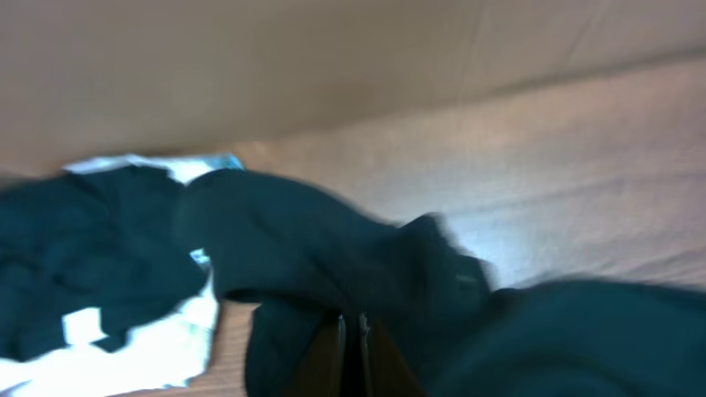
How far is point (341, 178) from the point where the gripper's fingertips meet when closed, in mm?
416

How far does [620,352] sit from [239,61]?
496mm

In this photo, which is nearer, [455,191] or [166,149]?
[455,191]

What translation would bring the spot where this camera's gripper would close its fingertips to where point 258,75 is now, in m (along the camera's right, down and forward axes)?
(-0.106, -0.172, 0.304)

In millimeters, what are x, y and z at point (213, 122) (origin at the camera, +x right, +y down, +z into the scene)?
(-189, -103, 481)

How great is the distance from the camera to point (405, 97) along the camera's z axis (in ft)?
1.61

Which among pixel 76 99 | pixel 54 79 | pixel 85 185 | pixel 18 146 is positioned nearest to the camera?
pixel 54 79

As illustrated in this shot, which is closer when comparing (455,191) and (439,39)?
(439,39)

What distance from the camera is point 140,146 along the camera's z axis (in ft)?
1.67

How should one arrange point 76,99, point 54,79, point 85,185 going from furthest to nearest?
point 85,185 → point 76,99 → point 54,79

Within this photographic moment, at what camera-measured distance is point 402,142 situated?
1.682 feet

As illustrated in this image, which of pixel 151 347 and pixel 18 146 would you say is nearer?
pixel 151 347

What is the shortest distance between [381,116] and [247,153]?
8.19 inches

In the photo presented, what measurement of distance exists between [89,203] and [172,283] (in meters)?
0.15

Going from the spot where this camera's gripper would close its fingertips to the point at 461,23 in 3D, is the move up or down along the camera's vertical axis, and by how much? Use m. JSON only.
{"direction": "up", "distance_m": 0.217}

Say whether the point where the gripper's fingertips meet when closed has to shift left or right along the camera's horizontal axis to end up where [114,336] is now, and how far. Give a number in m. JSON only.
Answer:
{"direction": "left", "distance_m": 0.244}

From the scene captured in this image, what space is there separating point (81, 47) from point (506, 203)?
489mm

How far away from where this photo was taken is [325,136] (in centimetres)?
53.3

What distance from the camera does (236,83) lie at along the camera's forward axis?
0.41 m

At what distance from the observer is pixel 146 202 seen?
409mm

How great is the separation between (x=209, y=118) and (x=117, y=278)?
0.720 feet

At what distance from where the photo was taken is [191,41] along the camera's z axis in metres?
0.34

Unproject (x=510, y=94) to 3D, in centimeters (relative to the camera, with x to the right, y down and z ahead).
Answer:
(22.6, -15.2, 51.6)

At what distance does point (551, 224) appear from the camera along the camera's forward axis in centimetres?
44.5

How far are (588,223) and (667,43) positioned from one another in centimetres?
27.2

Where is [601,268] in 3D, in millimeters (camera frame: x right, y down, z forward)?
(292, 82, 419)

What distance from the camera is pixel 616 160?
0.46 m
